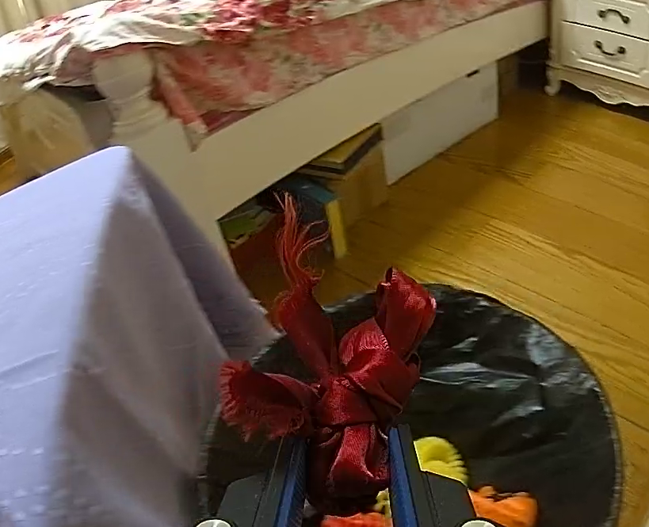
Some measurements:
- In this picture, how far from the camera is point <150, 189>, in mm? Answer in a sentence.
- The depth of point <150, 189> is 397 millimeters.
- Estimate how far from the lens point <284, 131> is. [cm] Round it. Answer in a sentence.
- Relative to the camera, point <284, 131> sits at a depth of 97 centimeters.
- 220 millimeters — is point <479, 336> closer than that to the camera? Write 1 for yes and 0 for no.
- 0
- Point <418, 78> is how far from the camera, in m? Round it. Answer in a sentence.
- Point <418, 78> has a depth from the camera of 1.20 meters.
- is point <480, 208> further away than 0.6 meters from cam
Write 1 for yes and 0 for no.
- 1
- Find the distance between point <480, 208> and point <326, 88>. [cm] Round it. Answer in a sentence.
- Point <480, 208> and point <326, 88> sit about 51 centimeters from each other.
